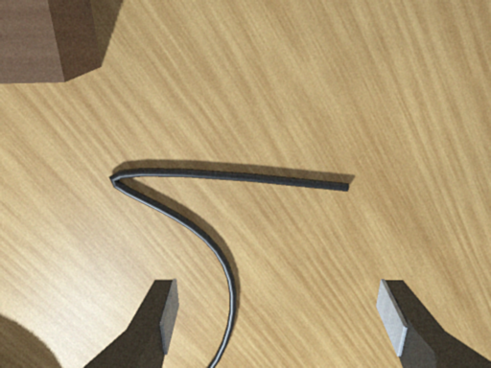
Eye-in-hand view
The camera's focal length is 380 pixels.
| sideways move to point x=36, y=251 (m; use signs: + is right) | -0.144 |
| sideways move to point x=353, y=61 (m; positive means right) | +0.042 |
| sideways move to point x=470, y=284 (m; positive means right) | +0.138 |
